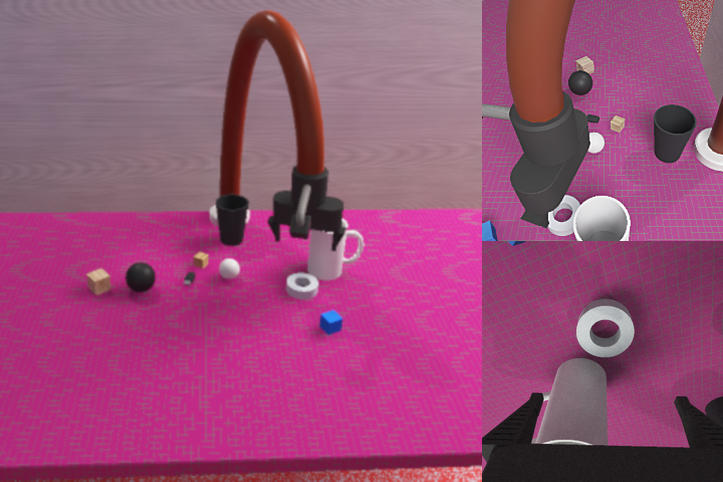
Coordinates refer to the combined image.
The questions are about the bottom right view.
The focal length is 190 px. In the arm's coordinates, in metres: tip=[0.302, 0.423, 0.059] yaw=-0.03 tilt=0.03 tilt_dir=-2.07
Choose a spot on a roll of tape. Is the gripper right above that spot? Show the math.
Roll of tape: pixel (612, 342)
Where the gripper would land: (606, 335)
Offset right in the picture ≈ 0.005 m
Offset up in the picture ≈ -0.001 m
Picture right, in the arm's axes = (cos(yaw), sin(yaw)) = (cos(-0.03), sin(-0.03)) = (1.000, -0.030)
Picture up, in the arm's axes = (-sin(yaw), cos(yaw)) = (0.030, 1.000)
Move = offset right * picture right + offset up * picture up = 0.005 * (1.000, -0.030) + (-0.001) * (0.030, 1.000) = (0.005, -0.001) m
New position = tip + move = (0.302, 0.423) + (0.005, -0.001) = (0.307, 0.422) m
Length of the move = sqrt(0.005^2 + (-0.001)^2) = 0.005 m
Lined up (within 0.02 m)? 0.005 < 0.02, so yes
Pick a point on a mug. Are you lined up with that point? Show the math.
Mug: pixel (575, 406)
Where the gripper would land: (606, 335)
Offset right in the picture ≈ -0.029 m
Offset up in the picture ≈ -0.034 m
Picture right, in the arm's axes = (cos(yaw), sin(yaw)) = (cos(-0.03), sin(-0.03)) = (1.000, -0.030)
Picture up, in the arm's axes = (-sin(yaw), cos(yaw)) = (0.030, 1.000)
Move = offset right * picture right + offset up * picture up = -0.029 * (1.000, -0.030) + (-0.034) * (0.030, 1.000) = (-0.030, -0.033) m
New position = tip + move = (0.302, 0.423) + (-0.030, -0.033) = (0.272, 0.390) m
Length of the move = sqrt((-0.030)^2 + (-0.033)^2) = 0.045 m
Lined up (within 0.02 m)? 0.045 >= 0.02, so no
